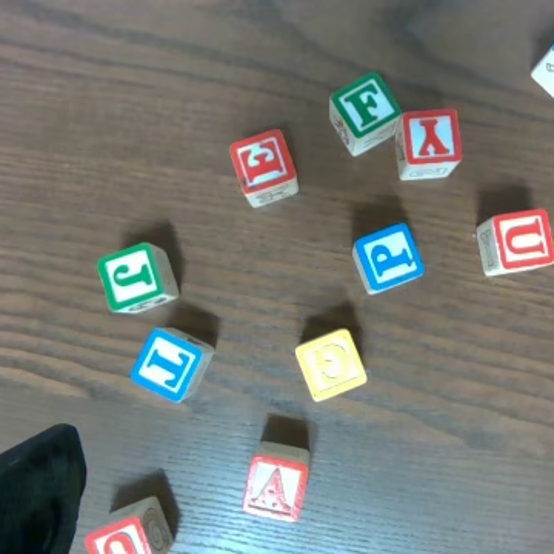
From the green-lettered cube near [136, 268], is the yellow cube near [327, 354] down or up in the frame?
down
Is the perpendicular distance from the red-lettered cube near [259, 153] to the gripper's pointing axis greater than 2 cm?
yep
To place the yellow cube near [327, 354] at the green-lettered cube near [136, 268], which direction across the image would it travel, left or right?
left
